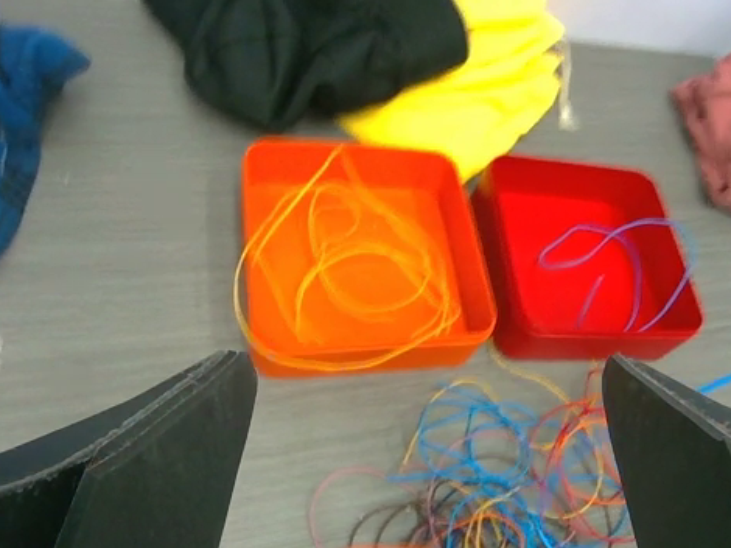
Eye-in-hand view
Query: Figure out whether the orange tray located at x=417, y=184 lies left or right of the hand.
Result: Left.
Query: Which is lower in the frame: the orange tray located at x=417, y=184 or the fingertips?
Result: The fingertips.
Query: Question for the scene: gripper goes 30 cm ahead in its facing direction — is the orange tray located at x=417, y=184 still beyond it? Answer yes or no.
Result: Yes.
